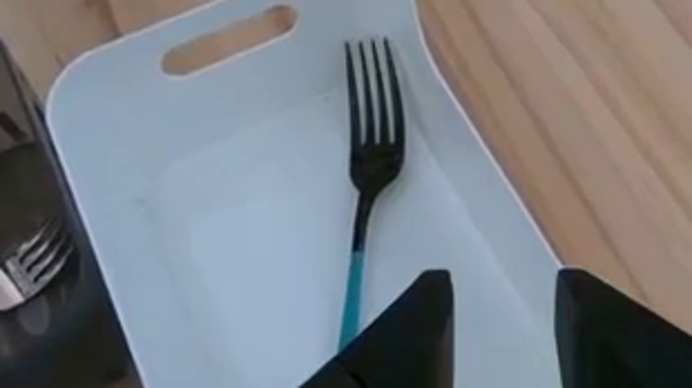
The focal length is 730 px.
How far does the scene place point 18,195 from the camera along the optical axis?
347 millimetres

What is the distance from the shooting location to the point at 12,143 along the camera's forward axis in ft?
1.17

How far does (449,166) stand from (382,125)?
3.5 centimetres

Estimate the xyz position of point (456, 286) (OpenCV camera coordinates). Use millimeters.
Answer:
(48, 40, 309)

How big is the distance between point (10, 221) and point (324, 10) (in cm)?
16.7

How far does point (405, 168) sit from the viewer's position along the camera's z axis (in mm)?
334

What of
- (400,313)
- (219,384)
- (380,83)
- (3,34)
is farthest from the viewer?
(3,34)

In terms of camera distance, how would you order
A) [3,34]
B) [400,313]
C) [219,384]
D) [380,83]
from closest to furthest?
[400,313] → [219,384] → [380,83] → [3,34]

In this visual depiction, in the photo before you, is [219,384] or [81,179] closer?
[81,179]

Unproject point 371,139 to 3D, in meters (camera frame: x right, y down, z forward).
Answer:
(0.012, -0.025, 0.327)

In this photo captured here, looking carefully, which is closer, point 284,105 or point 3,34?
point 284,105

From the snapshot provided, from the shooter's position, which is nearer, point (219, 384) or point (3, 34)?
point (219, 384)

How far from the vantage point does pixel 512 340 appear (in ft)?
0.97

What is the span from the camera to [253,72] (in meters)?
0.32

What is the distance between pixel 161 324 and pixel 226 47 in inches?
4.93

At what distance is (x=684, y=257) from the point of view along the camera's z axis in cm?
30.7

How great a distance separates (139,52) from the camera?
28.3 centimetres

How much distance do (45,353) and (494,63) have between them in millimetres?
232

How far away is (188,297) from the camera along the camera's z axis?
316mm

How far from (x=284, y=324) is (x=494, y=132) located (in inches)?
5.14

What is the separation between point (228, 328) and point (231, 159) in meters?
0.08

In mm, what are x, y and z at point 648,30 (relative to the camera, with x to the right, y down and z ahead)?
(157, -85, 357)

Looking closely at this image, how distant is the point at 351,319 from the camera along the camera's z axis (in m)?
0.30
